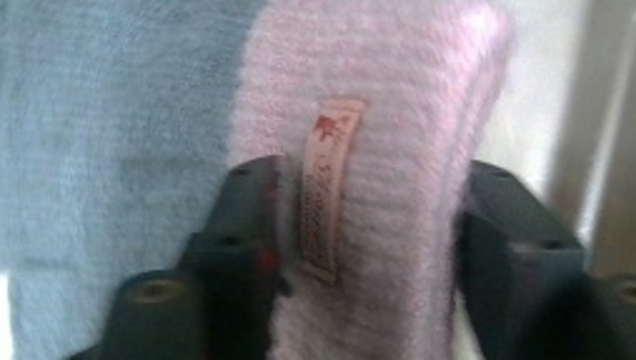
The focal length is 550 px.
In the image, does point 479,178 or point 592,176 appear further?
point 592,176

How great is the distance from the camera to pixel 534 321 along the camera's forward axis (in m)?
0.074

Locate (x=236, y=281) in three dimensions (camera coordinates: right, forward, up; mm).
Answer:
(-11, 74, -14)

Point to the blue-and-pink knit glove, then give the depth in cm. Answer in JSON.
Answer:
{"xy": [161, 136], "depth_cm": 13.6}

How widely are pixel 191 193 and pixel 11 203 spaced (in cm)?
5.6

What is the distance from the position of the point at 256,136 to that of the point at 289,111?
0.046 ft

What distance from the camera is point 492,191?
91 millimetres

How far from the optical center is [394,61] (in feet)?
0.354

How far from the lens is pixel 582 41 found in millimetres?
128

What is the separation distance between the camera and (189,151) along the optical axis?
5.30 inches

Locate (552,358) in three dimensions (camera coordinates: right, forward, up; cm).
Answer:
(3.3, 7.6, -2.5)

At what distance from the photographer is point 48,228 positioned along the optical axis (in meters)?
0.144

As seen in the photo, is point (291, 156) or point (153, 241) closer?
point (291, 156)

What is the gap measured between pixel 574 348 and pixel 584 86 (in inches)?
3.04

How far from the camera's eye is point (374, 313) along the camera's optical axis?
110 millimetres

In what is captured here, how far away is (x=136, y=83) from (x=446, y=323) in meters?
0.096

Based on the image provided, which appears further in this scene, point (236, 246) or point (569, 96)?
point (569, 96)

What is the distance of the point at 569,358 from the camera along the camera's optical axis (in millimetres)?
74
